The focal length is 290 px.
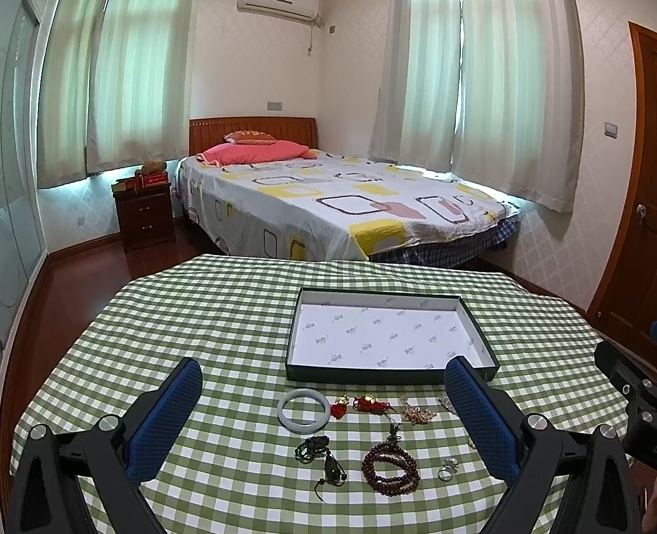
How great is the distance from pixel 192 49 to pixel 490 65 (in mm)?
2219

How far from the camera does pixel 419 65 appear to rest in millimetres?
1722

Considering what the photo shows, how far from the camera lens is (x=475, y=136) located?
5.320 feet

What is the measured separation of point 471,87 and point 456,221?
1138mm

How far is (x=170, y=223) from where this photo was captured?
6.618 ft

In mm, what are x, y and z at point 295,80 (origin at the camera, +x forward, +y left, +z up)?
(2584, 335, 1924)

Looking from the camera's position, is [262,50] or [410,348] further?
[262,50]

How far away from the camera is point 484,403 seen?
3.14 inches

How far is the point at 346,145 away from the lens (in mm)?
2689

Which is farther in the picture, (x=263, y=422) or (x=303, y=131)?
(x=303, y=131)

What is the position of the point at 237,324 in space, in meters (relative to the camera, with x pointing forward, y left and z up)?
(0.500, 0.161, -0.102)

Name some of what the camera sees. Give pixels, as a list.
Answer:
- pale jade bangle (304, 409)
- dark green cord pendant (332, 471)

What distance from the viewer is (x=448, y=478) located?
0.836 ft

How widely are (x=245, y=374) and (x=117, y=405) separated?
0.671 feet

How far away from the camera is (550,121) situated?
119.8 centimetres

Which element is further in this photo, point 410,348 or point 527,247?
point 527,247

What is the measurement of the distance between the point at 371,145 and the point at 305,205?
5.549ft

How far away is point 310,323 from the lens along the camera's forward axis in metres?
0.516
